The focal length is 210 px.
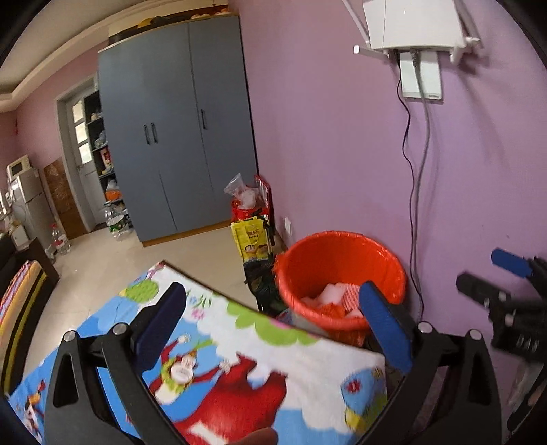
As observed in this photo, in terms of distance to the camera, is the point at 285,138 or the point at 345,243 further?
the point at 285,138

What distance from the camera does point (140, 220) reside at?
1610 millimetres

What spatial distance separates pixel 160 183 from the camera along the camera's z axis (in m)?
1.535

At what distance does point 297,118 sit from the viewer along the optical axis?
75.2cm

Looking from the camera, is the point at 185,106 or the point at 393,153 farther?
the point at 185,106

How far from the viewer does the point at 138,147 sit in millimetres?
1338

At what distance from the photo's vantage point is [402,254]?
1.305 feet

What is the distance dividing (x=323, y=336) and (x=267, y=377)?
125 mm

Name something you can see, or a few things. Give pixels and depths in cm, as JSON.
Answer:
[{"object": "grey wardrobe", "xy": [178, 130], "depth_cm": 139.4}, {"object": "orange-lined trash bin", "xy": [342, 250], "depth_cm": 51.3}, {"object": "cartoon tablecloth", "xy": [239, 370], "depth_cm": 27.3}]

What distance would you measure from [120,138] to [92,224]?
6.530ft

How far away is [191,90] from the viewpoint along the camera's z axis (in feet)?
4.192

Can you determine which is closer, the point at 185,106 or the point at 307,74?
the point at 307,74

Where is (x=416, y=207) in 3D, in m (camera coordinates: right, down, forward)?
(0.275, -0.033, 0.332)

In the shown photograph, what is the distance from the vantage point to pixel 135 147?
4.363ft

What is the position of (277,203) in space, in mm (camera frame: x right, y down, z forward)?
(32, -140, 1401)

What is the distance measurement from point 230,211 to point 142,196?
0.798 m

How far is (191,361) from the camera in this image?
0.938 ft

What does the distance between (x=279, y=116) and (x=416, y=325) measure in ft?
3.468
